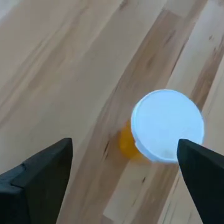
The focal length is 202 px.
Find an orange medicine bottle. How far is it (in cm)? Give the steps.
Position in the image: (167, 126)
Edges: (160, 162), (163, 89)
Size in pixels = sqrt((163 - 160)^2 + (162 - 89)^2) = 73 px
Real size: about 4.3 cm
Depth = focal length * real size / size in pixels = 202 * 4.3 / 73 = 11.9 cm
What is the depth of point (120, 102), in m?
0.194
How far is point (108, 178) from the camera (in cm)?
17.3
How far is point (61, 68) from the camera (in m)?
0.196
